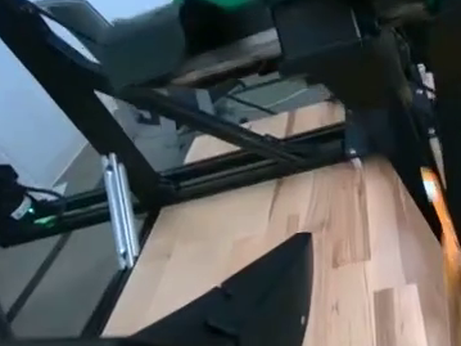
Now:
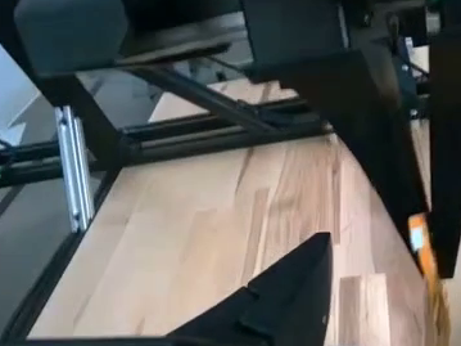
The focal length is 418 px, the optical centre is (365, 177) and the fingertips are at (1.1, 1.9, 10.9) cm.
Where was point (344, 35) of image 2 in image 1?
[357, 30]
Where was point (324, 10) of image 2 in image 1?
[339, 11]
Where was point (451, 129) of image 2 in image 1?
[452, 109]
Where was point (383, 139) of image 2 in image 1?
[397, 124]
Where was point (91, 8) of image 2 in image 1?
[155, 33]
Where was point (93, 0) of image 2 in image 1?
[156, 27]
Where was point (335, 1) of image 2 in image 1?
[348, 6]
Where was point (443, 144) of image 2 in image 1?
[448, 126]
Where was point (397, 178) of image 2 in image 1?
[412, 159]
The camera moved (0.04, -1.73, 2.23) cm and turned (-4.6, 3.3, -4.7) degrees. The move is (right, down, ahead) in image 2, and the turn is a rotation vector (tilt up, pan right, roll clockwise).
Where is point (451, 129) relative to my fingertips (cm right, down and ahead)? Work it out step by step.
In image 1: (452, 109)
Lens distortion: small
With the camera's turn undone = (452, 109) rotated by (4.6, -3.3, 4.7) degrees = (435, 81)
Shift in y = 81 - 129 = -48 px
Pixels from centre = 81 - 177 = -96 px
Depth = (focal length * move down - pixels from centre * move ahead) / shift = (418 * (-1.73) - (-96) * 2.23) / (-48) = (-723.14 - (-214.08)) / (-48) = -509.06 / (-48) = 10.6 cm
Right of the camera = (x - centre x) * depth / focal length = (451 - 365) * 10.6 / 418 = 2.2 cm
Down from the camera = (y - centre y) * depth / focal length = (129 - 177) * 10.6 / 418 = -1.2 cm
Offset = (right, down, depth) - fingertips = (2.2, -1.2, 10.6) - (1.1, 1.9, 10.9) = (1.1, -3.1, -0.3) cm
Would the fingertips close on that exact spot? no
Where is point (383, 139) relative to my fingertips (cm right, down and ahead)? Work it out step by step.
In image 1: (397, 124)
Lens distortion: small
With the camera's turn undone = (397, 124) rotated by (4.6, -3.3, 4.7) degrees = (379, 92)
Shift in y = 92 - 139 = -47 px
Pixels from centre = 92 - 177 = -85 px
Depth = (focal length * move down - pixels from centre * move ahead) / shift = (418 * (-1.73) - (-85) * 2.23) / (-47) = (-723.14 - (-189.55)) / (-47) = -533.59 / (-47) = 11.4 cm
Right of the camera = (x - centre x) * depth / focal length = (383 - 365) * 11.4 / 418 = 0.5 cm
Down from the camera = (y - centre y) * depth / focal length = (139 - 177) * 11.4 / 418 = -1.0 cm
Offset = (right, down, depth) - fingertips = (0.5, -1.0, 11.4) - (1.1, 1.9, 10.9) = (-0.6, -2.9, 0.5) cm
Would the fingertips close on that exact spot? no
